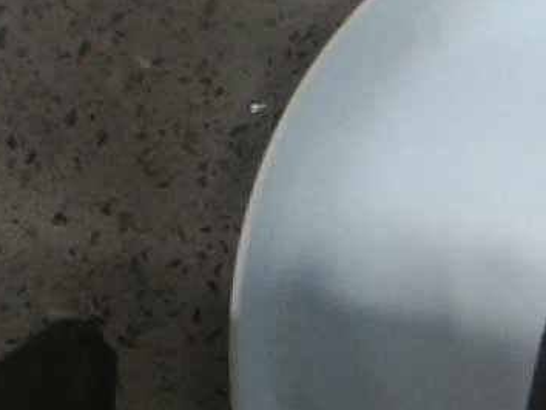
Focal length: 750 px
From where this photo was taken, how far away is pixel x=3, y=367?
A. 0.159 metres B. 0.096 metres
B.
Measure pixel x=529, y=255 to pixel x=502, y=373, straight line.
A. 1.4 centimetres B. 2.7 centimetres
B.
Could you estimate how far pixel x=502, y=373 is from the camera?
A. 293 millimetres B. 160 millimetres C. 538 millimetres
B.
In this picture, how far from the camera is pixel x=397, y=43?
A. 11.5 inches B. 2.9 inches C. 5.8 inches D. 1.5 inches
C.
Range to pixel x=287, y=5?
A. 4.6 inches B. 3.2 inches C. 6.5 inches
C.
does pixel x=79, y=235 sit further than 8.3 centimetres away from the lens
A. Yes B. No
A.
